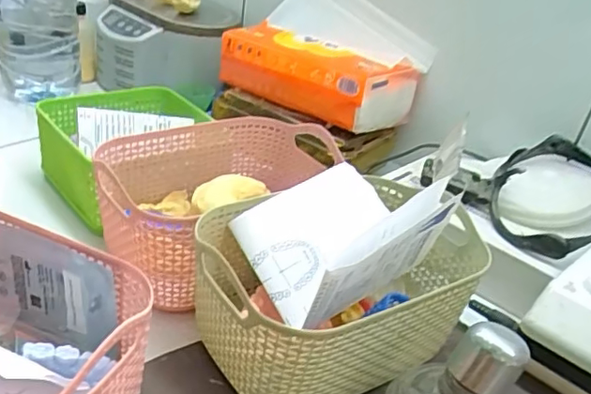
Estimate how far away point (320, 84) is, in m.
0.564
